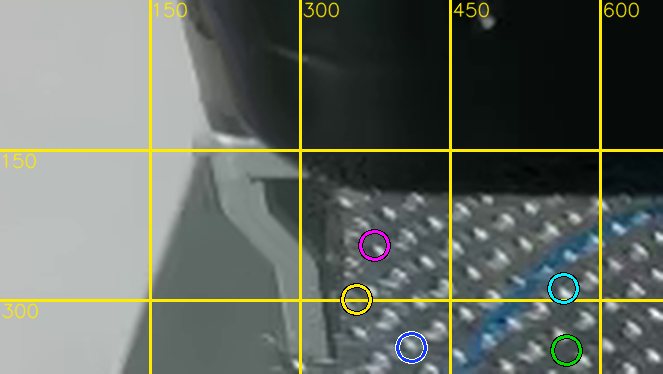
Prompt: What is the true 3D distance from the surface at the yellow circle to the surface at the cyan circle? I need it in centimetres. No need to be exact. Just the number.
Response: 9

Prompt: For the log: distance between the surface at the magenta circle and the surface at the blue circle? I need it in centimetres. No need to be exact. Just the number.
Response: 5

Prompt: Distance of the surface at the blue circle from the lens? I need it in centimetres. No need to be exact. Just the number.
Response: 43

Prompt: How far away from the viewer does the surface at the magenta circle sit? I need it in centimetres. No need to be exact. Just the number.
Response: 46

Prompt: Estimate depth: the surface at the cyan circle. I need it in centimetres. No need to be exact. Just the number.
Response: 45

